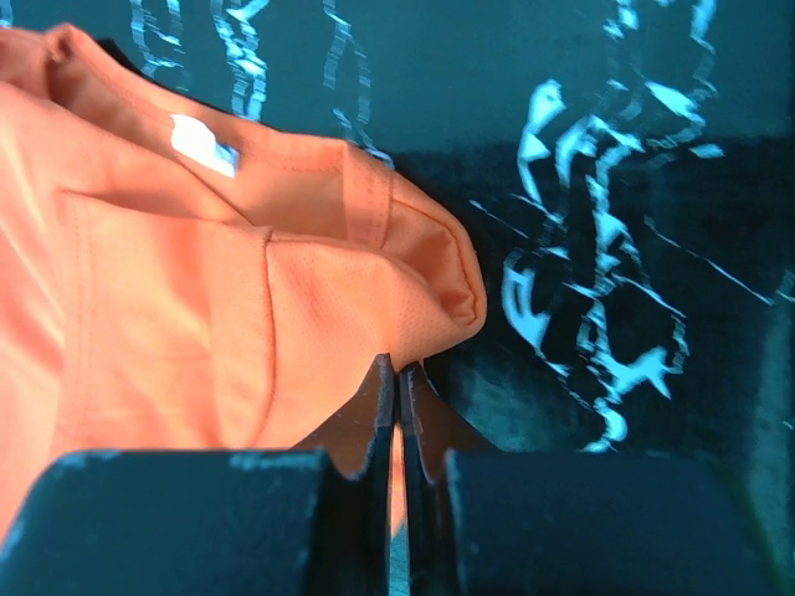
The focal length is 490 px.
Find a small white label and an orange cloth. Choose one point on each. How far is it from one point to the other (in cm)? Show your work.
Small white label: pixel (194, 142), depth: about 17.9 cm
Orange cloth: pixel (189, 307), depth: about 18.5 cm
Gap across the image: about 6.1 cm
Depth gap = 18.5 - 17.9 = 0.6 cm
Distance = sqrt(gap across the image^2 + depth gap^2) = sqrt(6.1^2 + 0.6^2) = 6.1 cm
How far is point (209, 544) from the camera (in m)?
0.03
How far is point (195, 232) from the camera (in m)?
0.18
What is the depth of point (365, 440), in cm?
8.3
